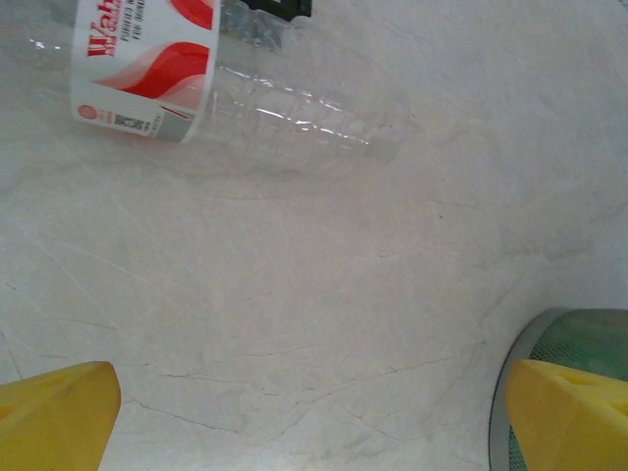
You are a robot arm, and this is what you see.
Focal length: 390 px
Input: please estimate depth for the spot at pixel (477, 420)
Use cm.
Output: I'd say 30.3 cm.
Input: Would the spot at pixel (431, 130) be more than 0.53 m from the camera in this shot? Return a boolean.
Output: False
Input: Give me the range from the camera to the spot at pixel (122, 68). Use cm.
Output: 13.8 cm from the camera.
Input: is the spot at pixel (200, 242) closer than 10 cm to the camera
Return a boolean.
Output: False
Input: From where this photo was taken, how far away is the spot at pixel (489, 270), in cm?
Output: Maybe 32.1 cm.
